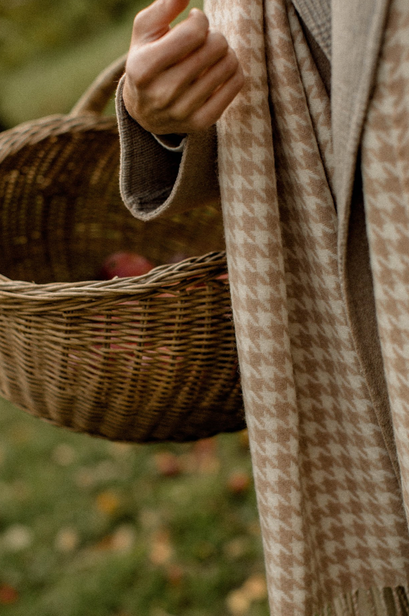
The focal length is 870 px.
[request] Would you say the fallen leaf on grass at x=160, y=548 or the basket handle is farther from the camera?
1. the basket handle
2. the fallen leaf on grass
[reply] 2.
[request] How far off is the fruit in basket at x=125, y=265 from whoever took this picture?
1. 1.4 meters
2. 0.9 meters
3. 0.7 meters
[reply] 1.
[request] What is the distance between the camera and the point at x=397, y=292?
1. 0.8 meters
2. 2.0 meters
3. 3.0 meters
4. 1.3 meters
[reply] 1.
